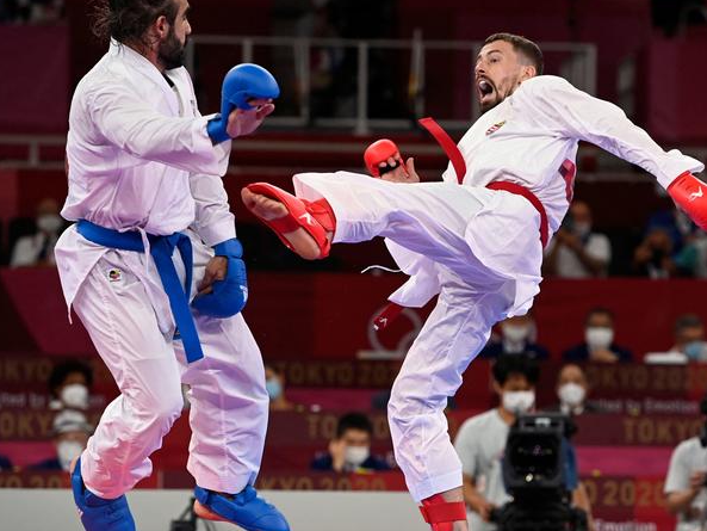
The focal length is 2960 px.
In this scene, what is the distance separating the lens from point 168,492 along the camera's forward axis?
476 inches

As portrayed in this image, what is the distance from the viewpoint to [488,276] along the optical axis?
9.40 m

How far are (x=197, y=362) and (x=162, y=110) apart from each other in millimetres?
846

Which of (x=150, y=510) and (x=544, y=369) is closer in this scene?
(x=150, y=510)

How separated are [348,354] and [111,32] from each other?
1038 cm

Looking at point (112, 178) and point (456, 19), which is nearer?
point (112, 178)

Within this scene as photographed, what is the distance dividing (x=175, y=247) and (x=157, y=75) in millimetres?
562

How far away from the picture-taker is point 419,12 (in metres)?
26.4

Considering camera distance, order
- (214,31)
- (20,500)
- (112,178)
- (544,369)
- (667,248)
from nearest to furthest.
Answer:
(112,178), (20,500), (544,369), (667,248), (214,31)

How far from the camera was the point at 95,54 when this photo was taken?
2402 centimetres

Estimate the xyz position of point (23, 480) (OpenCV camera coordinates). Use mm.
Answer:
(-1507, 979, 13523)

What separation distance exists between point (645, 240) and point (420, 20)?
6.40 metres

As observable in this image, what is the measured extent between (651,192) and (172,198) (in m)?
13.1

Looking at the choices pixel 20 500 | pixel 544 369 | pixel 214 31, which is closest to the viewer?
pixel 20 500

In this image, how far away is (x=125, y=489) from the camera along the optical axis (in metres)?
9.09

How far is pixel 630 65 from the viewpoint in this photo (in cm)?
2346

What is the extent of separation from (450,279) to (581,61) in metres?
12.8

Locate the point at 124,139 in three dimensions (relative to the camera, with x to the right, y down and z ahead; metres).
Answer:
(-0.63, -0.35, 8.21)

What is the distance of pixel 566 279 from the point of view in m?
19.1

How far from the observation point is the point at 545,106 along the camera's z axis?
9552mm

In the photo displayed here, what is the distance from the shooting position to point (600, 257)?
20.1 metres

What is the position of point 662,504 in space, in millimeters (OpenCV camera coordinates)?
(1512, 1168, 14500)

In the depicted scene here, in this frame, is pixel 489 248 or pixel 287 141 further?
pixel 287 141
